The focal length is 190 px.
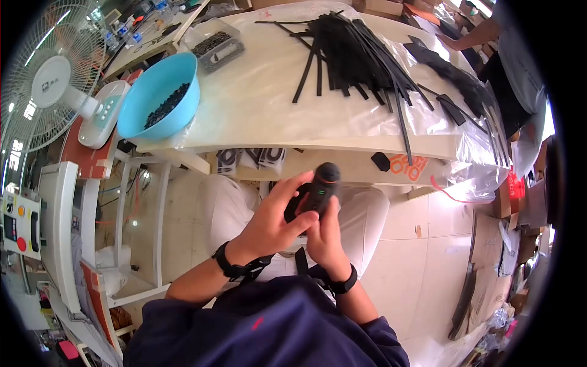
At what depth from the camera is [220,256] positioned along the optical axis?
28.8 centimetres

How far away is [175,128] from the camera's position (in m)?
0.349

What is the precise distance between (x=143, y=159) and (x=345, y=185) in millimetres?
1201

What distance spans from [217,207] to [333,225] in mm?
380

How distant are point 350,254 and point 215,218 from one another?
15.90 inches

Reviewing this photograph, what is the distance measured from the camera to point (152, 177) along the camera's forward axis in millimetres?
1221

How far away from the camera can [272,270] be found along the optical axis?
0.470 meters

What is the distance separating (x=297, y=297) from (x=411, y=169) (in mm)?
654

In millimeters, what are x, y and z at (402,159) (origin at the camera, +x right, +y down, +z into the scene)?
(536, -94, 638)

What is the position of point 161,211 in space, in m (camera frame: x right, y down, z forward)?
(-0.655, 0.176, 0.952)

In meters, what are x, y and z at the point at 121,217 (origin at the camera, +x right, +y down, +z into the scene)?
(-1.095, 0.257, 1.007)

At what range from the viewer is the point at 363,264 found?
1.517 ft

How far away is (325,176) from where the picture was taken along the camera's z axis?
0.229 meters

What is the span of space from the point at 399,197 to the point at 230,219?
3.309 feet

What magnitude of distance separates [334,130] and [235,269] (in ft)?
0.997

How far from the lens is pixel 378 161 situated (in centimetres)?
65.5

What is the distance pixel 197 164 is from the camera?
0.639 metres

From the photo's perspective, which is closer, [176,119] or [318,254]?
[318,254]

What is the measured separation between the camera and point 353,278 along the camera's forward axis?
303 millimetres
